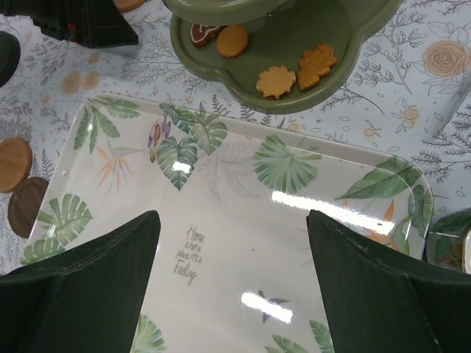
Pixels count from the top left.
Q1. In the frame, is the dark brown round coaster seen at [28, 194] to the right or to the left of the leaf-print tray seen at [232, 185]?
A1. Left.

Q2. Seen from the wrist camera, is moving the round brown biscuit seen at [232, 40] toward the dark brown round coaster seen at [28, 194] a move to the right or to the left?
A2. Left.

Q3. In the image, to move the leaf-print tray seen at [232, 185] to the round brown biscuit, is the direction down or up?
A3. Up.

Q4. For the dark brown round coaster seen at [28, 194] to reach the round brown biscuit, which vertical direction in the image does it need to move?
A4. Up.

